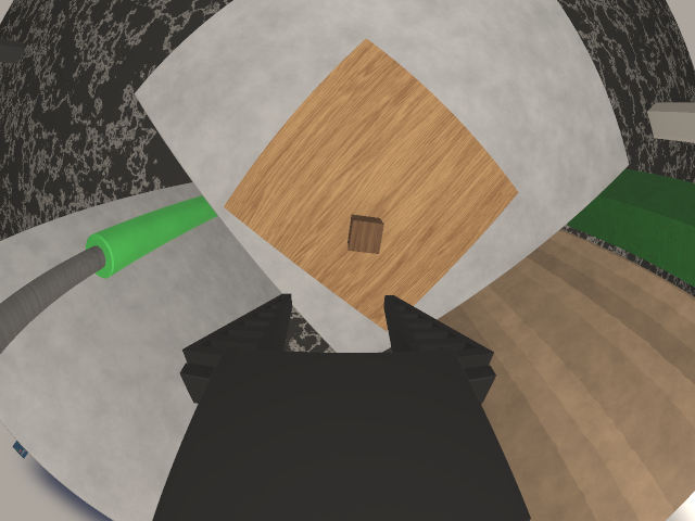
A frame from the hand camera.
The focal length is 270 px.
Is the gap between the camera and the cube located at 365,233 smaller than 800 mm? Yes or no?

Yes

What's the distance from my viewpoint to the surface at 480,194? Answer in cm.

Approx. 37.2 cm

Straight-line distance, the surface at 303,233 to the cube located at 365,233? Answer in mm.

Approx. 94 mm

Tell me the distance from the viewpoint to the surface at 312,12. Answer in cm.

Approx. 27.5 cm

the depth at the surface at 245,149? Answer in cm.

Approx. 34.5 cm

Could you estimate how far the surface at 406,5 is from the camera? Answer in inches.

Approx. 10.7 in

